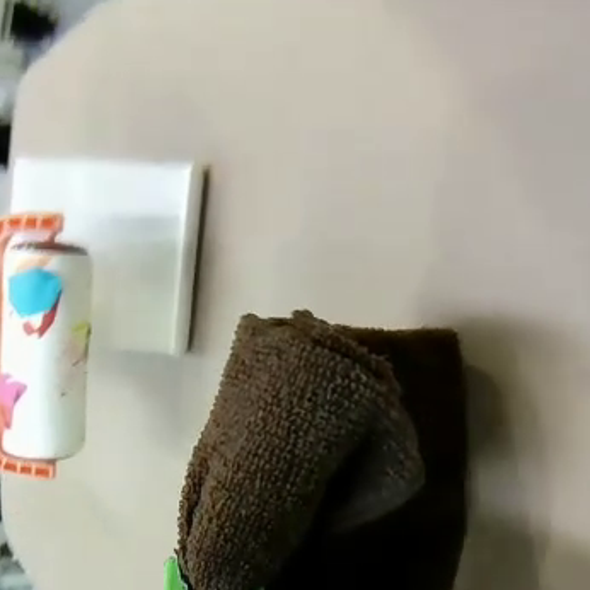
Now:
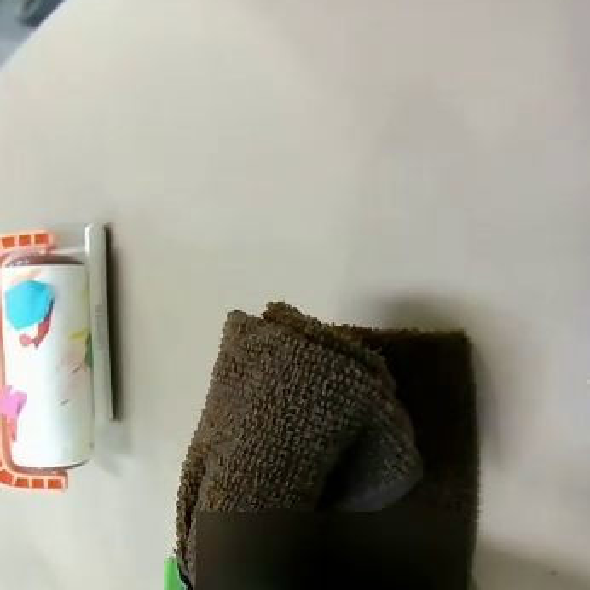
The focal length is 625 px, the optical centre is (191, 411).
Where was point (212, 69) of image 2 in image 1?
[331, 45]
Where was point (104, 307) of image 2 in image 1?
[194, 252]
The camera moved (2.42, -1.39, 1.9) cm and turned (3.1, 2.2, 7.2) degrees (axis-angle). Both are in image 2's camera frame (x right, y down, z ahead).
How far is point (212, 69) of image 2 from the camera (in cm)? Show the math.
Same point in image 1: (331, 45)
Lens distortion: too large to triangulate
Depth by eye ≈ 23.6 cm
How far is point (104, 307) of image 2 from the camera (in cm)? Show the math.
Same point in image 1: (194, 252)
Lens distortion: small
Corrected for the turn = (194, 252) rotated by (-3.1, -2.2, -7.2) degrees = (153, 290)
Disparity in x = 153 - 104 = 49 px
Pixels from centre = 153 - 191 = -38 px
Depth = (focal length · move right - pixels from centre · move ahead) / disparity = (625 · 2.42 - (-38) · 1.9) / 49 = (1512.5 - (-72.2)) / 49 = 1584.7 / 49 = 32.3 cm
